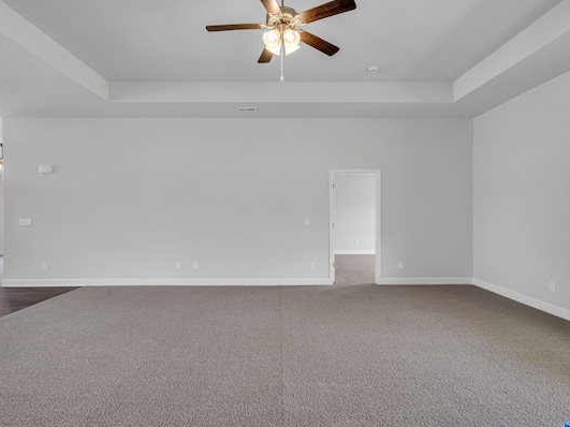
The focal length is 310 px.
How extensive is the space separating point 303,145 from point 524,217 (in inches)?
128

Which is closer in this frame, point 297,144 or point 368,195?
point 297,144

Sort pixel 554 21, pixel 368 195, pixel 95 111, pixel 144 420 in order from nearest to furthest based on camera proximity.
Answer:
pixel 144 420 → pixel 554 21 → pixel 95 111 → pixel 368 195

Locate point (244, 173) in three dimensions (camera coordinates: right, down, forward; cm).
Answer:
(-68, -67, 510)

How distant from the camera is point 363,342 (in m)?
2.86

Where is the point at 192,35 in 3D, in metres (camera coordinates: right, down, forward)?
(-0.96, -1.84, 3.18)

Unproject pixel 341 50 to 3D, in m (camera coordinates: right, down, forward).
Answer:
(0.65, -1.85, 3.49)

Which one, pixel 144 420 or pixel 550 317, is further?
pixel 550 317

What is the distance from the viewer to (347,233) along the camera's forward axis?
9.16m

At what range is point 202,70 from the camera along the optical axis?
3.95 metres

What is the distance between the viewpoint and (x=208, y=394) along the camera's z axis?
81.3 inches

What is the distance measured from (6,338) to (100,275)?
213 centimetres

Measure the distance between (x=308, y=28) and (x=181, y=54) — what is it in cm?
150

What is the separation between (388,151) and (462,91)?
133cm

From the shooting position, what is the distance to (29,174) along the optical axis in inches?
199

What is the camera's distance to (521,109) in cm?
406

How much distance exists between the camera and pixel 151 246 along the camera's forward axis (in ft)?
16.7

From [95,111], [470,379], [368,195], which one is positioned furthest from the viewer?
[368,195]

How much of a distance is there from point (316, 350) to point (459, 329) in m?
1.59

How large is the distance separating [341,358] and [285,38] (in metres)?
2.61

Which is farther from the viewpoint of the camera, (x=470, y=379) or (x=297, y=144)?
(x=297, y=144)

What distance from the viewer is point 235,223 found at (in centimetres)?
510

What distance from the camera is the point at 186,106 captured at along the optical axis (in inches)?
178
